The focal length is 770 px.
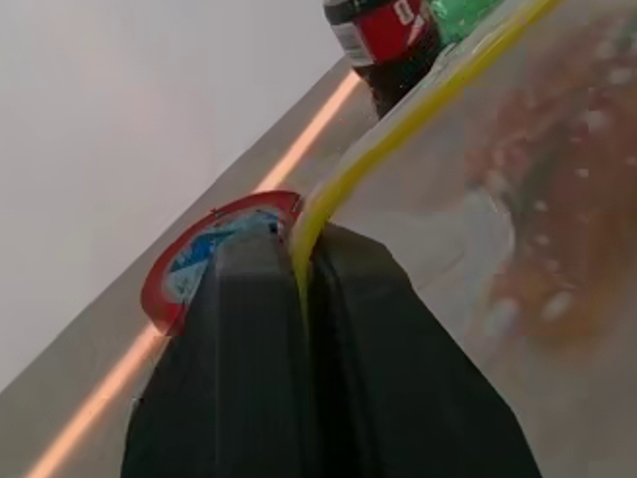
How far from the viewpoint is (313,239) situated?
8.9cm

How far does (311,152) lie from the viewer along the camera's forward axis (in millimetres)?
602

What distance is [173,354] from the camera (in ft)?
0.244

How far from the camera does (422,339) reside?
7.4 centimetres

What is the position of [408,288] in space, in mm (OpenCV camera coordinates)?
(9, 5, 80)

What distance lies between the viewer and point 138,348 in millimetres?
510

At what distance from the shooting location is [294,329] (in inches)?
2.86

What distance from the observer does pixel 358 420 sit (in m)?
0.065

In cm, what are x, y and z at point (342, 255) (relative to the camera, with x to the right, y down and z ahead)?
(0.2, 0.2, 8.3)

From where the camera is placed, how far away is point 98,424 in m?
0.452

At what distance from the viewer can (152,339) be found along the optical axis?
0.513 metres

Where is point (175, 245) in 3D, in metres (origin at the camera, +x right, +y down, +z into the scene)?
(-0.104, 0.005, 0.550)
